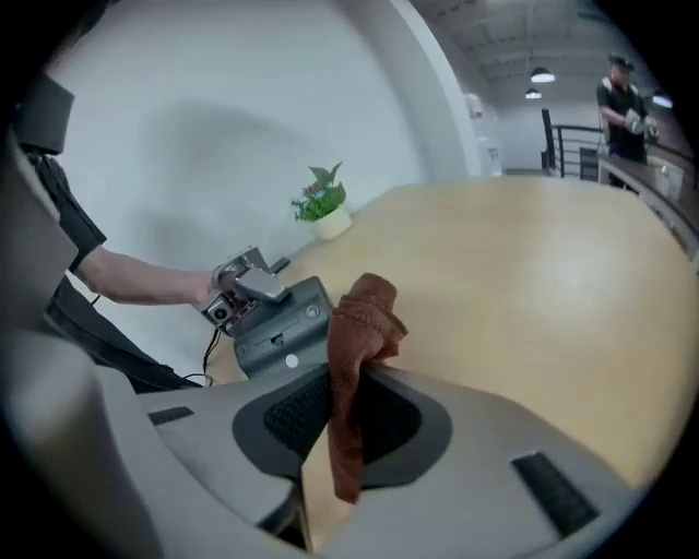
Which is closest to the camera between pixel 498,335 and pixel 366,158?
Pixel 498,335 is nearer the lens.
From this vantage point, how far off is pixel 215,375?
The camera is 24.5 centimetres from pixel 215,375.
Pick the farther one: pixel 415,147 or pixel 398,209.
It would be pixel 415,147.
